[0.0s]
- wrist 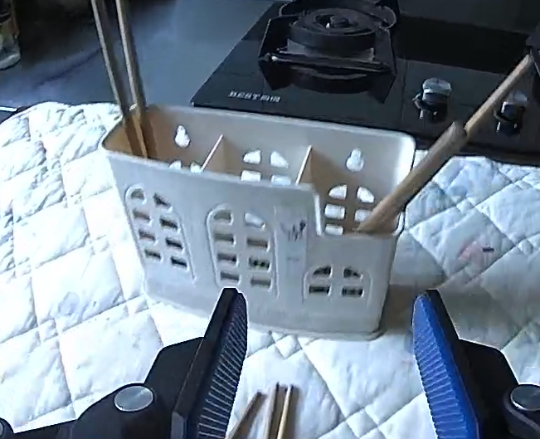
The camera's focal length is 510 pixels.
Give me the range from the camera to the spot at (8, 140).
58.5 centimeters
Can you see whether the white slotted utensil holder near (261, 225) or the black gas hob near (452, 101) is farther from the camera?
The black gas hob
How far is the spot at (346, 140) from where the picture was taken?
32.7 centimeters
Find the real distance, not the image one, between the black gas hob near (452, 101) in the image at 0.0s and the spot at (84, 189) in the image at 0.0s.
49.5 centimeters
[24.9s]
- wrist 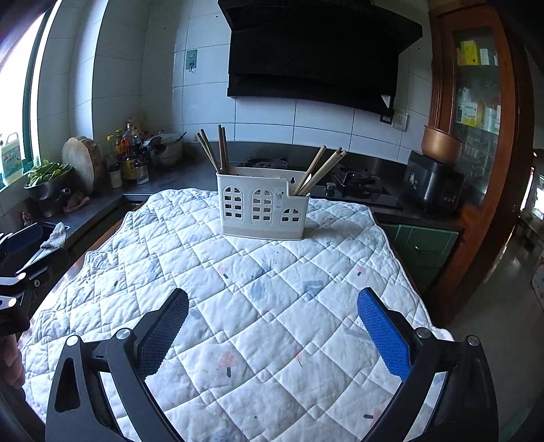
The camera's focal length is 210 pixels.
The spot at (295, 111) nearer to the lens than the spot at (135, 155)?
No
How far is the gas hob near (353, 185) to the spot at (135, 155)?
102.5 centimeters
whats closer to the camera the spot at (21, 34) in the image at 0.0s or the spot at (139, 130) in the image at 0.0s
The spot at (139, 130) in the image at 0.0s
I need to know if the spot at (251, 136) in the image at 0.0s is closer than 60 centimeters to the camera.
Yes
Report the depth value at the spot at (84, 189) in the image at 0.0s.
51.2 centimeters
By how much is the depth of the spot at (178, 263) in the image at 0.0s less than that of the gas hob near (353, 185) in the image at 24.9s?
51.2 centimeters
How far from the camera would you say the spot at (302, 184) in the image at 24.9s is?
41.1 centimeters
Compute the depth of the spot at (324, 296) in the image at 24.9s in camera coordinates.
33.6 centimeters
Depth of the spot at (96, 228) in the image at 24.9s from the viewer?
58.9 centimeters
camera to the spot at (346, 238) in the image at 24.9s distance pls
49.3 centimeters
